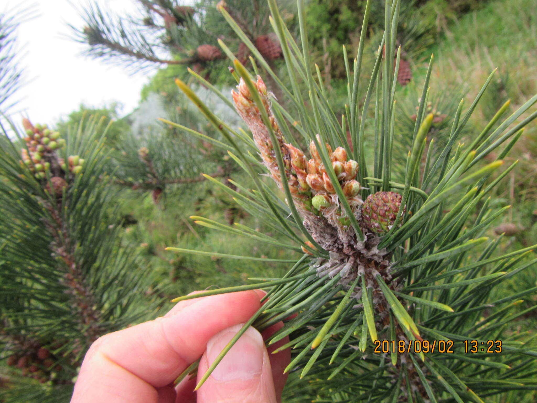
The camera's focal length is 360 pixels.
From the camera, how far is the cluster of buds at (296, 160)? Roughly is fine. Use a full sentence. Answer: From the viewpoint of this photo, the cluster of buds at (296, 160) is 4 inches away.
Looking at this picture, how long is the cluster of buds at (296, 160)? Roughly is fine. Use a full sentence. Answer: The estimated length of the cluster of buds at (296, 160) is 2 inches.
